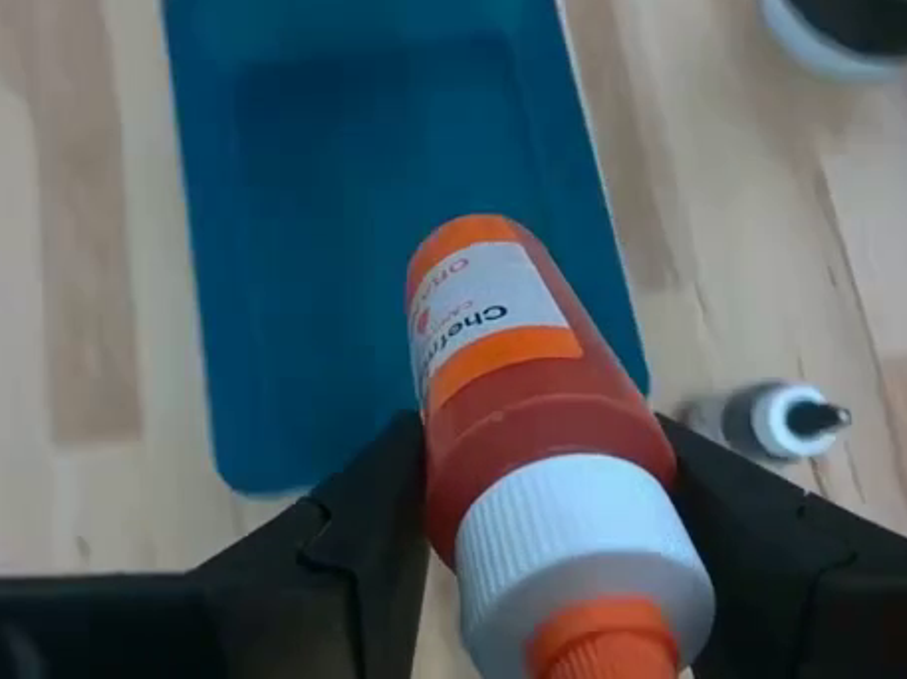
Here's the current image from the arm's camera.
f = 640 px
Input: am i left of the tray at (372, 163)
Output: no
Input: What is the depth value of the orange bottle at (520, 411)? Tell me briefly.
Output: Estimated at 8 cm.
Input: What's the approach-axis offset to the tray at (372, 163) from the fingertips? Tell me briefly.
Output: Roughly 27 cm.
